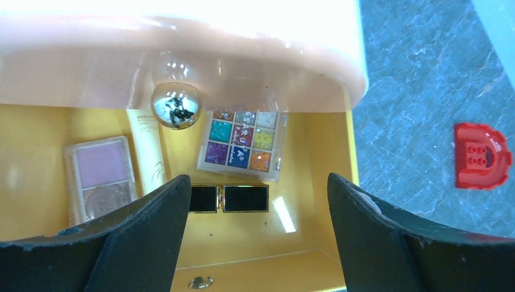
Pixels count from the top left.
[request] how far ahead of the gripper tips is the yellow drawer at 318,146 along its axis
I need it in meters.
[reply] 0.061 meters
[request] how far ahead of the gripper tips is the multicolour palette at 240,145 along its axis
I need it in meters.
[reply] 0.066 meters
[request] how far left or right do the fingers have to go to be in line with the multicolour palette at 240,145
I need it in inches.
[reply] 0.6 inches left
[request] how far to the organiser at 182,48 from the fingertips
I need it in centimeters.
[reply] 8.3 centimeters
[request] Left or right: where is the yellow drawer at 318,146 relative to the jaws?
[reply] Right
